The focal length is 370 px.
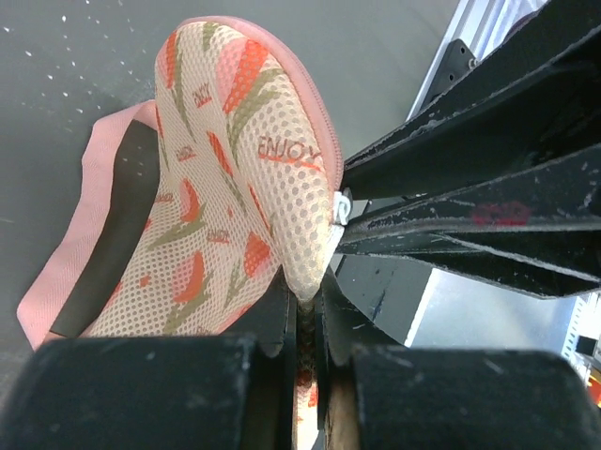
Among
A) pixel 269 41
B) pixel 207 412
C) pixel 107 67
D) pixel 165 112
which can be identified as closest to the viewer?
pixel 207 412

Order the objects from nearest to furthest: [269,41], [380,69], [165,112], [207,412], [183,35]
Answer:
[207,412] → [269,41] → [183,35] → [165,112] → [380,69]

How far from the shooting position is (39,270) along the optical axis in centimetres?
22.2

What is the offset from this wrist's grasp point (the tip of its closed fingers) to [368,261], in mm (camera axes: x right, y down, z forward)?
(61, 16, 212)

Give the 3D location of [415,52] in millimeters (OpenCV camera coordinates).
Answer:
(118, -186, 390)

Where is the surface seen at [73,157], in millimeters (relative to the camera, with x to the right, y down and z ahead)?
(-146, -43, 229)

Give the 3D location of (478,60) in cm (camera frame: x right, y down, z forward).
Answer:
(20.9, -20.0, 43.8)

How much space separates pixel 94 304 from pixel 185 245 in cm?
8.8

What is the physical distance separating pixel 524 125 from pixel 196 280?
0.159 m

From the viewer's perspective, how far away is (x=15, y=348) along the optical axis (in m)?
0.217

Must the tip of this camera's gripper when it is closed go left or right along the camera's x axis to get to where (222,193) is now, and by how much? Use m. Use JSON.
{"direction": "left", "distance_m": 0.040}

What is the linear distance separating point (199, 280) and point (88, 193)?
0.351 feet

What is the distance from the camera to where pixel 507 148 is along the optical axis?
10.7 centimetres

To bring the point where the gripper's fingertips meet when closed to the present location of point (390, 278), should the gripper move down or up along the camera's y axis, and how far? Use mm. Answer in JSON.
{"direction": "down", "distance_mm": 35}

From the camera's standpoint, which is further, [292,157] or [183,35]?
[183,35]

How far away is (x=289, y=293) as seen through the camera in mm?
107

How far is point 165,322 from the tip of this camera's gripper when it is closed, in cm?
9.7

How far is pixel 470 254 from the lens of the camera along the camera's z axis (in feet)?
0.407

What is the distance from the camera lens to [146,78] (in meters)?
0.250

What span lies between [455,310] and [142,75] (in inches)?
15.92

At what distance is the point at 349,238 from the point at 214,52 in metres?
0.081

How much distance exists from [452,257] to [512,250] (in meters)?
0.025

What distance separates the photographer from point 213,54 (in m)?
0.129

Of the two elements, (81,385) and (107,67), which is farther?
(107,67)

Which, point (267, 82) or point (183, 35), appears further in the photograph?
point (183, 35)

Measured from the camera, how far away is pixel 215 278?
0.179m

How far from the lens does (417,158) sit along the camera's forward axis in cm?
11.0
